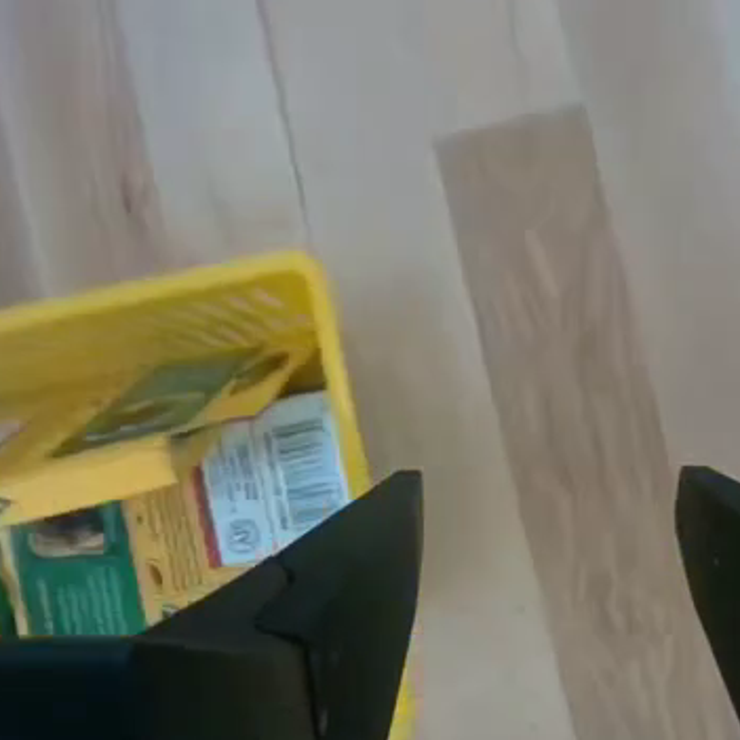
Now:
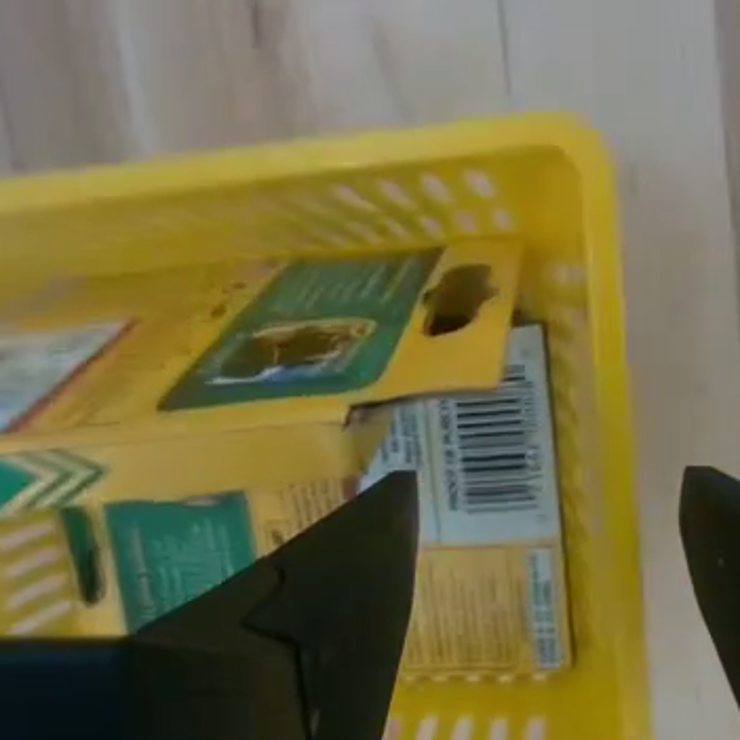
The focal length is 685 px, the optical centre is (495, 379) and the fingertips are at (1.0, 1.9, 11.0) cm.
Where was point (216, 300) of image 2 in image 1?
[93, 397]
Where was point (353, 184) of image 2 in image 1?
[183, 306]
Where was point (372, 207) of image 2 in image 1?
[203, 321]
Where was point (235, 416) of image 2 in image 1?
[98, 453]
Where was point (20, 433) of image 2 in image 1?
out of view
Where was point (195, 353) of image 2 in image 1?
[75, 427]
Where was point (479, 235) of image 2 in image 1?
[293, 333]
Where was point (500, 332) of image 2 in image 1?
[276, 384]
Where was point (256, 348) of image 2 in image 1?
[117, 418]
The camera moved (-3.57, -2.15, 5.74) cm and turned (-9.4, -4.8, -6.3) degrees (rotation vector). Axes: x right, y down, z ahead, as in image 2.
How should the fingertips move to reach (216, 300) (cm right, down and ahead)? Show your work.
Match in image 1: (93, 397)
Lens distortion: small
Without the rotation = (93, 397) rotated by (9.4, 4.8, 6.3) degrees = (168, 246)
Disparity in y = 246 − 300 = -54 px
Pixels from centre = 246 − 379 = -133 px
Depth = (focal length × move down − pixels from centre × move ahead) / disparity = (685 × (-2.15) − (-133) × 5.74) / (-54) = (-1472.75 − (-763.42)) / (-54) = -709.33 / (-54) = 13.1 cm
Right of the camera = (x − centre x) × depth / focal length = (216 − 495) × 13.1 / 685 = -5.3 cm
Down from the camera = (y − centre y) × depth / focal length = (300 − 379) × 13.1 / 685 = -1.5 cm
Offset = (right, down, depth) − fingertips = (-5.3, -1.5, 13.1) − (1.0, 1.9, 11.0) = (-6.3, -3.4, 2.1) cm
Is that point where the fingertips would close? no
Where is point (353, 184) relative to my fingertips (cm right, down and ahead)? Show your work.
Match in image 1: (183, 306)
Lens distortion: small
Without the rotation = (183, 306) rotated by (9.4, 4.8, 6.3) degrees = (256, 163)
Disparity in x = 256 − 353 = -97 px
Pixels from centre = 256 − 495 = -239 px
Depth = (focal length × move right − pixels from centre × move ahead) / disparity = (685 × (-3.57) − (-239) × 5.74) / (-97) = (-2445.45 − (-1371.86)) / (-97) = -1073.59 / (-97) = 11.1 cm
Right of the camera = (x − centre x) × depth / focal length = (353 − 495) × 11.1 / 685 = -2.3 cm
Down from the camera = (y − centre y) × depth / focal length = (184 − 379) × 11.1 / 685 = -3.2 cm
Offset = (right, down, depth) − fingertips = (-2.3, -3.2, 11.1) − (1.0, 1.9, 11.0) = (-3.3, -5.1, 0.1) cm
Is that point where the fingertips would close? no
